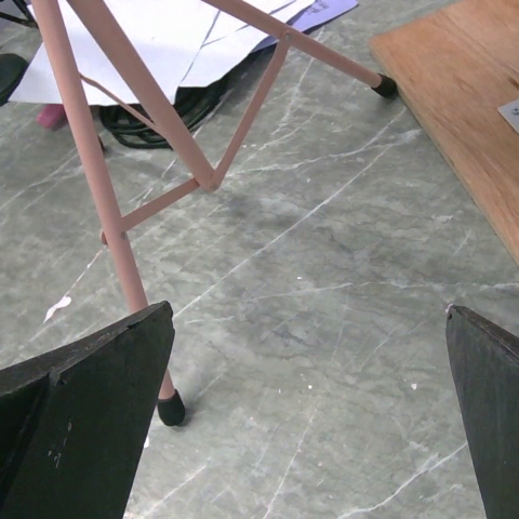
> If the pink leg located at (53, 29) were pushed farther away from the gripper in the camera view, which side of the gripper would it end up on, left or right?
left
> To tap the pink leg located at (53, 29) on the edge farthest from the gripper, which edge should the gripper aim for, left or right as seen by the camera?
left
